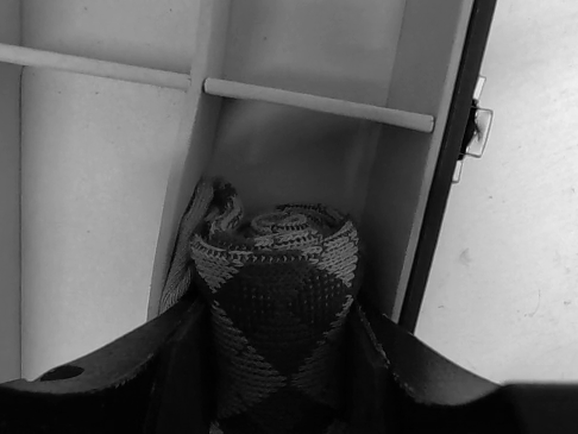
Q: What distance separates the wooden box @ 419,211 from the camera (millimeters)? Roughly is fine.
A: 118 mm
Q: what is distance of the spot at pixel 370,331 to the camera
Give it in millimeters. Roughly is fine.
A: 101 mm
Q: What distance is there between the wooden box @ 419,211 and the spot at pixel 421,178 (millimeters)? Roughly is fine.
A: 8 mm
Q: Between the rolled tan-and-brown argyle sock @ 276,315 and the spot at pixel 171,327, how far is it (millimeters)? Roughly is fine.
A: 25 mm
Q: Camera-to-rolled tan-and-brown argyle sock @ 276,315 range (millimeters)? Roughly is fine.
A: 110 mm
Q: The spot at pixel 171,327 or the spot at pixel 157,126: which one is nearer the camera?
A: the spot at pixel 171,327
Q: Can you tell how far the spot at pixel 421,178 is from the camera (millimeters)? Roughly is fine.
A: 117 mm
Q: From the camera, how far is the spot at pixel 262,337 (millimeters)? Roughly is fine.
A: 112 mm
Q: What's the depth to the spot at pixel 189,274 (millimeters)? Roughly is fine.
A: 124 mm
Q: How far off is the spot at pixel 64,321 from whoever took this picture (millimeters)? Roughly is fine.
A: 165 mm
